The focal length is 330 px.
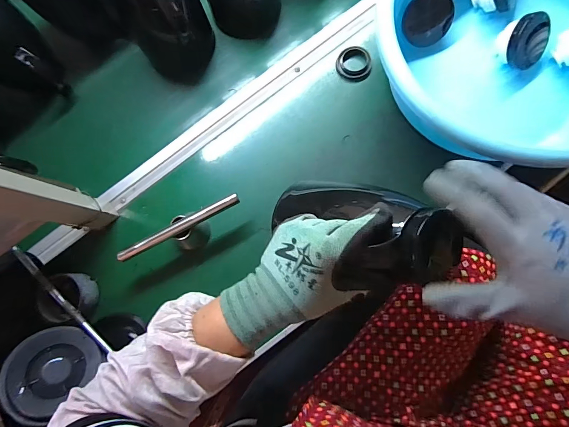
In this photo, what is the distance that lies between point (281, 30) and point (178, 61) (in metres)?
0.208

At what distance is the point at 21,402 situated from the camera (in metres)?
0.392

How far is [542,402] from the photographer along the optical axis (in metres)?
0.398

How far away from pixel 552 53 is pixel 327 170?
385 millimetres

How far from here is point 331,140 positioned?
55.9 cm

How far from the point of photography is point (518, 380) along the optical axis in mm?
423

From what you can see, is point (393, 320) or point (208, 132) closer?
point (393, 320)

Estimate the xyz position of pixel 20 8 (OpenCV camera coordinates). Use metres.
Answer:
(-0.419, -0.324, 0.493)

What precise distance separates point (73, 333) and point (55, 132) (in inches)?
13.82

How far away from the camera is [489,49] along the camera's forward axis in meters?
0.540

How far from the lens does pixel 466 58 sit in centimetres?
55.1

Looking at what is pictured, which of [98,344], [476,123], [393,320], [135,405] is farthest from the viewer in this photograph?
[476,123]

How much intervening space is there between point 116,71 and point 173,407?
551mm

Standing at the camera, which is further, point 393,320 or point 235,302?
point 393,320

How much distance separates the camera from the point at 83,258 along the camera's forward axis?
0.533m

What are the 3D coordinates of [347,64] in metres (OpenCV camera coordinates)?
(0.104, -0.252, 0.560)

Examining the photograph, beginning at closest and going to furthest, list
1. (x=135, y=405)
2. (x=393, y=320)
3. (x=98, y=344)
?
(x=135, y=405) < (x=393, y=320) < (x=98, y=344)

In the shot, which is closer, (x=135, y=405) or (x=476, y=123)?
(x=135, y=405)

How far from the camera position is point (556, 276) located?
258mm

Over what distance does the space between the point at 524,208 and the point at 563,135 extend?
0.351m

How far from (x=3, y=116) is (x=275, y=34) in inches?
20.17

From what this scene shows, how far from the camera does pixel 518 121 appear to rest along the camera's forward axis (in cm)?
53.3

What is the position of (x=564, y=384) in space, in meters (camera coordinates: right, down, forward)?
(0.313, 0.192, 0.396)
